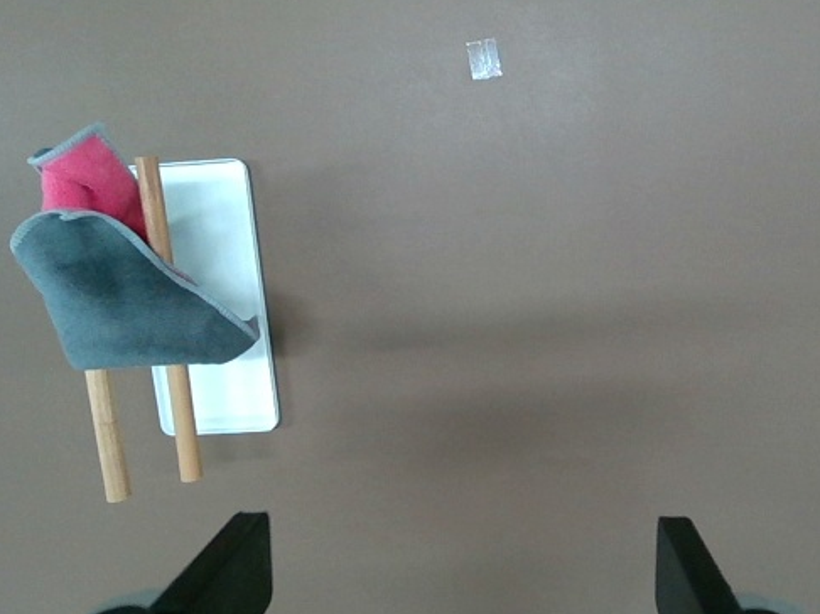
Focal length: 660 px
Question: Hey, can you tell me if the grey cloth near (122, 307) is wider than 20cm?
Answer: nope

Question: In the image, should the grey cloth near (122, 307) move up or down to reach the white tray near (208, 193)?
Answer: up

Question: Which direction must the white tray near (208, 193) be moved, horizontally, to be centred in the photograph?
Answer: right

